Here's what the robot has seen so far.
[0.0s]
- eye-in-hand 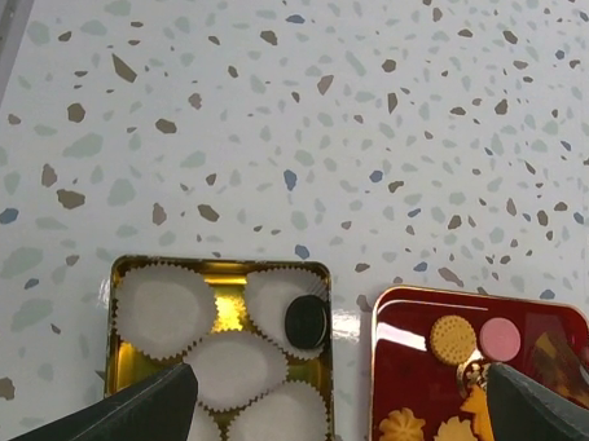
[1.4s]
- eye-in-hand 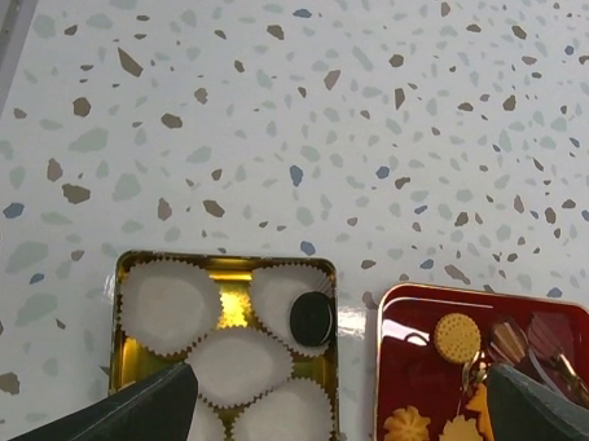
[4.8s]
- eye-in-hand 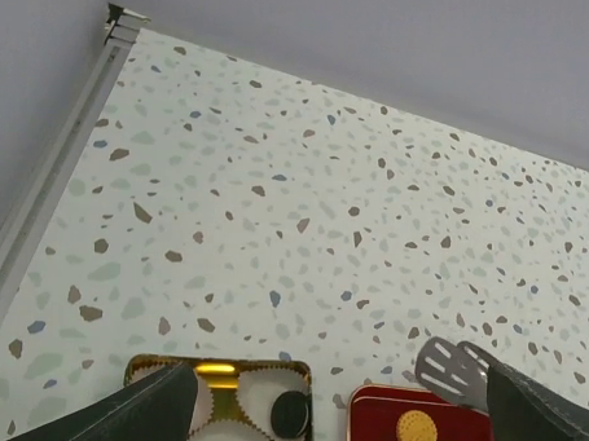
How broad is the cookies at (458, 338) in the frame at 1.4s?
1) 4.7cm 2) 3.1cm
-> 1) 4.7cm
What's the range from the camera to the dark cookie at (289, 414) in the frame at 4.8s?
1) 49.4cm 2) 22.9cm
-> 1) 49.4cm
